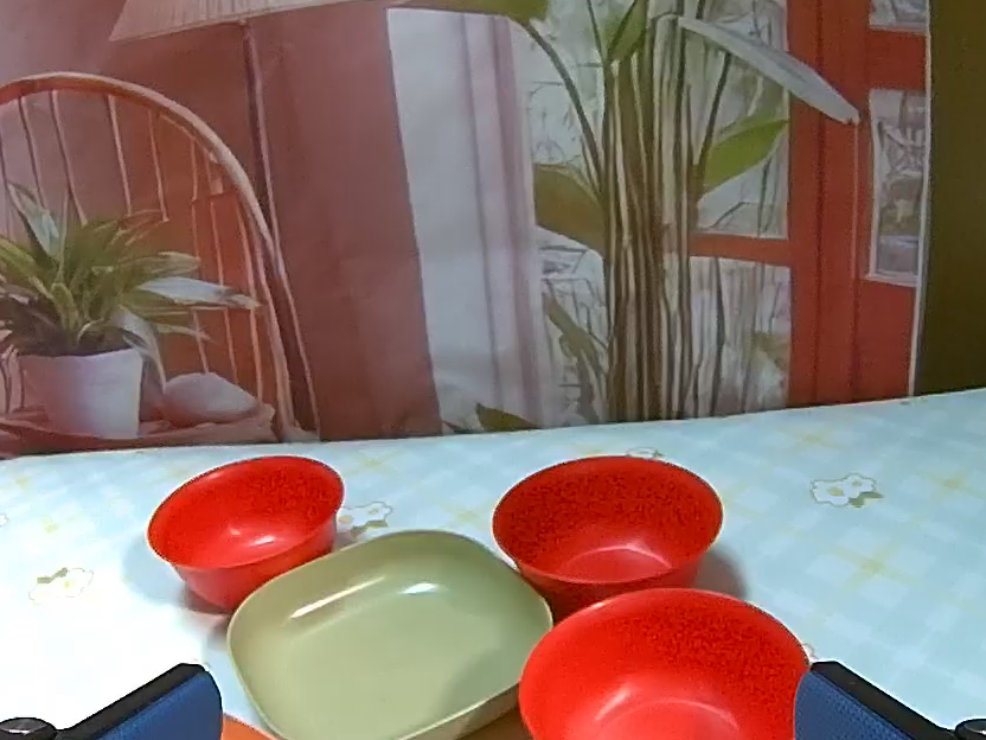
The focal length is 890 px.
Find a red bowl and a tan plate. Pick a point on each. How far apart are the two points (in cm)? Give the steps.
Red bowl: at (242, 523), depth: about 53.5 cm
Tan plate: at (381, 651), depth: about 44.6 cm
Offset in the image plane: about 11.6 cm
Depth offset = 53.5 - 44.6 = 8.9 cm
Distance = sqrt(offset in the image plane^2 + depth offset^2) = sqrt(11.6^2 + 8.9^2) = 14.6 cm
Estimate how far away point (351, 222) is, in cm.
66.3
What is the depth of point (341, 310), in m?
0.705
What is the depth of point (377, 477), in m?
0.614
